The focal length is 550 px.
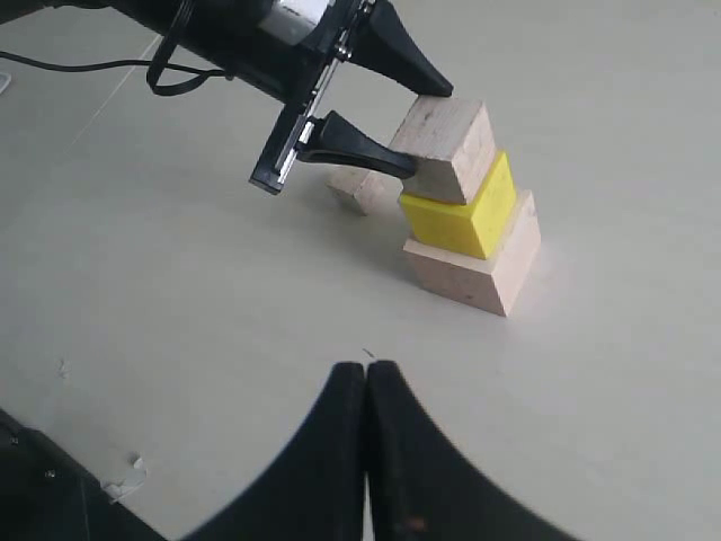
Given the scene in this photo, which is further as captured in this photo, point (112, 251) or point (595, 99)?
point (112, 251)

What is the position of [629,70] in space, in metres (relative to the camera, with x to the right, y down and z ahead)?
(0.275, -0.182, 0.571)

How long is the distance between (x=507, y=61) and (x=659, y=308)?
33.4cm

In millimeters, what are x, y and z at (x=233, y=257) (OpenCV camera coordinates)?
(-143, 10, 635)

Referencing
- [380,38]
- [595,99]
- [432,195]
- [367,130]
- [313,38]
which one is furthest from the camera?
[367,130]

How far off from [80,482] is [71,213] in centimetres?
40.7

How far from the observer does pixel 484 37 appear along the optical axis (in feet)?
2.206

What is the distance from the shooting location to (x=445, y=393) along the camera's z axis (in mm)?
466

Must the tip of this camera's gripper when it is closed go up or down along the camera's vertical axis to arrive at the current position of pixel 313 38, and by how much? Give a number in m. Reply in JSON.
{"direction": "up", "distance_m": 0.154}

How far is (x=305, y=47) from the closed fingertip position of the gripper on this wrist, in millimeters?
254

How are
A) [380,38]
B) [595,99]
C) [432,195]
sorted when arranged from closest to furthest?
[380,38], [432,195], [595,99]

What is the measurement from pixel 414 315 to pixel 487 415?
11.2 centimetres

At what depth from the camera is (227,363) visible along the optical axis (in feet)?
1.846

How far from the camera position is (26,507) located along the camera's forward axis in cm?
51.2

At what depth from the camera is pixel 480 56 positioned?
0.658 m

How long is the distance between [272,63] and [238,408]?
0.334 m

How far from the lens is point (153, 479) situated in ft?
1.722

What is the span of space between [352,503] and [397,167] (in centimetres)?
30.8

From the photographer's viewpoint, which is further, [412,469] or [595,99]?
[595,99]

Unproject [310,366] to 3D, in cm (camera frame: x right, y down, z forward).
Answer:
(-4.6, 11.2, 52.6)

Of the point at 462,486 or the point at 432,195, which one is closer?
the point at 462,486

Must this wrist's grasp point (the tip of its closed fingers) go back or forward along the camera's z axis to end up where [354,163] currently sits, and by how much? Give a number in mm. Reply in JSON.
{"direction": "forward", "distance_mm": 246}

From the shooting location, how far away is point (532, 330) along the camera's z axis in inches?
18.41

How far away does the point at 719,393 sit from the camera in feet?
1.300

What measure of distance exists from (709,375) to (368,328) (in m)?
0.271

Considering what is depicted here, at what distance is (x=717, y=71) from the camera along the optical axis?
1.748ft

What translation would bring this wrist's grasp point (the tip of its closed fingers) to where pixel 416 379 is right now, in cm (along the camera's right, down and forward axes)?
(4.8, 7.9, 36.1)
